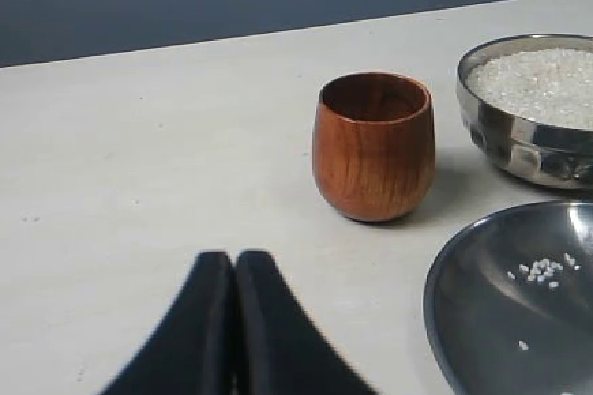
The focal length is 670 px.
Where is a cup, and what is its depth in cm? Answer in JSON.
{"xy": [372, 145], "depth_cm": 37.8}
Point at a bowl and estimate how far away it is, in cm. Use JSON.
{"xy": [563, 109], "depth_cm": 40.7}
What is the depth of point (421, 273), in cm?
37.9
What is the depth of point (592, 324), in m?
0.34
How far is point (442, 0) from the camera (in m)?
1.06
